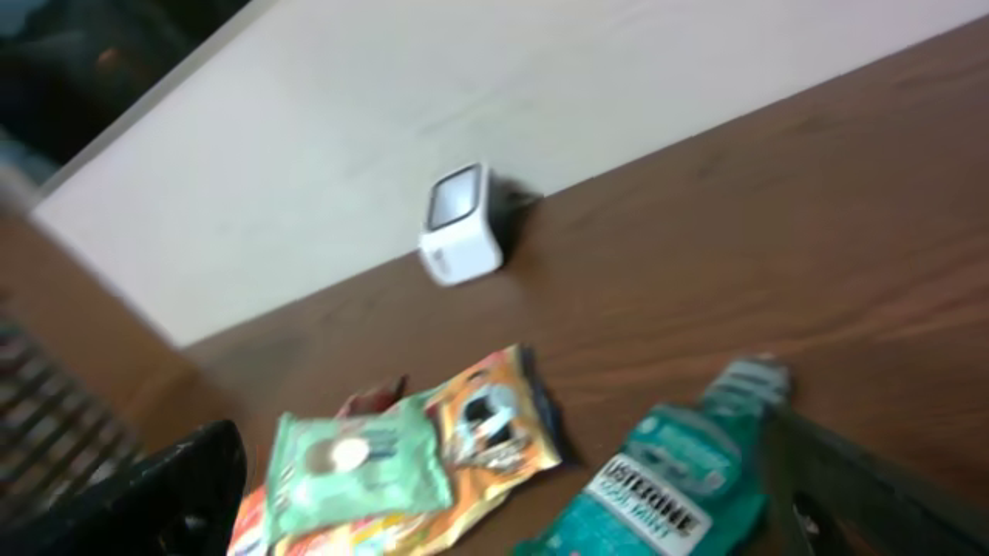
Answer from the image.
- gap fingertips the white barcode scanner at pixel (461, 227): 444 millimetres
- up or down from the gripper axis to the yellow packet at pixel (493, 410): down
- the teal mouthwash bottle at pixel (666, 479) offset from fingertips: right 79 millimetres, down 106 millimetres, forward 95 millimetres
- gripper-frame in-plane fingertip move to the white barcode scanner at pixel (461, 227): left 33 millimetres, down 102 millimetres
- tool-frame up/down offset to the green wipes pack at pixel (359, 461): down 155 millimetres
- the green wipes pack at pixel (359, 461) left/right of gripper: left
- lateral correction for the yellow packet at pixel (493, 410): right 1 millimetre
